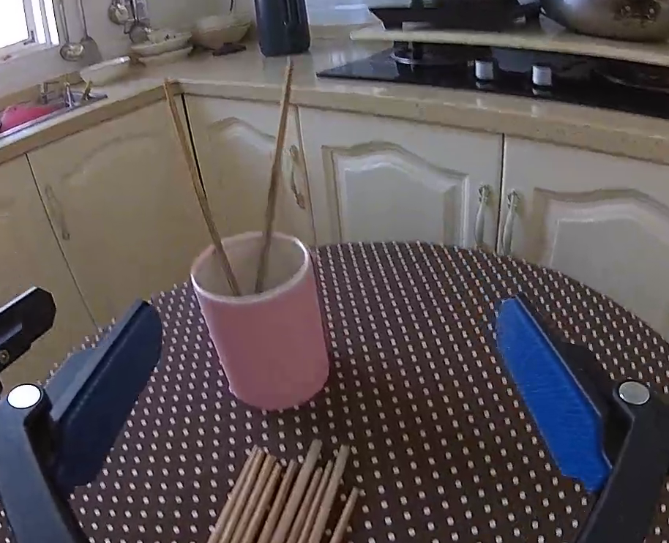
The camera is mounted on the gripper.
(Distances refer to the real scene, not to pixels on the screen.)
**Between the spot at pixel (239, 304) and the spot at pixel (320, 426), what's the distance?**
Approx. 4.6 inches.

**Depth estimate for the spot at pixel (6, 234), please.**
Approx. 32.2 inches.

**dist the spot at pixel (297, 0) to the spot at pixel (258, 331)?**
Approx. 42.6 inches.

